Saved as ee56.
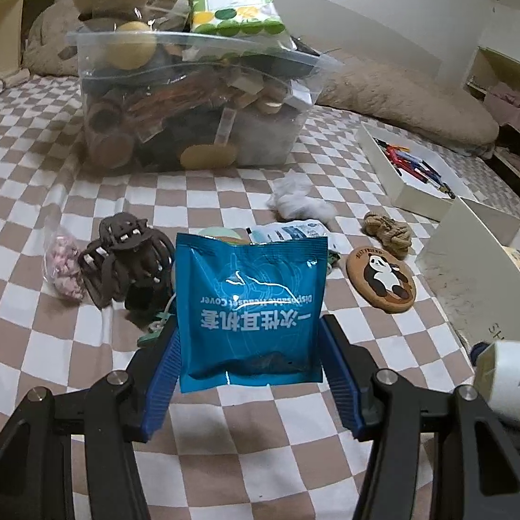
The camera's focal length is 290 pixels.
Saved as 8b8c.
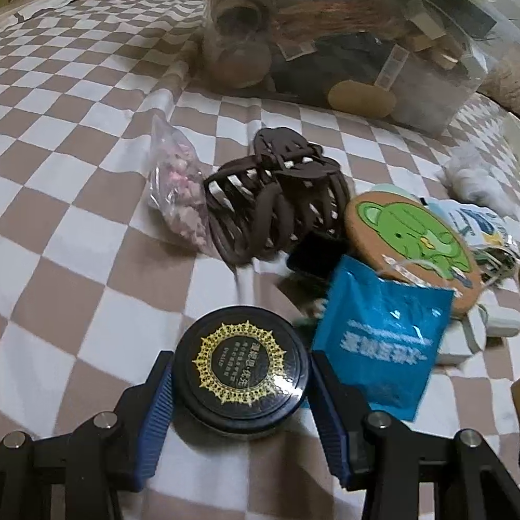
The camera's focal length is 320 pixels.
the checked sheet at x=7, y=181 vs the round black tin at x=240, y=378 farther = the checked sheet
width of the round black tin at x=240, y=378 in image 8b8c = 45 millimeters
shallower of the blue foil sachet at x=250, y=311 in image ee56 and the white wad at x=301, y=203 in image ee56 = the blue foil sachet
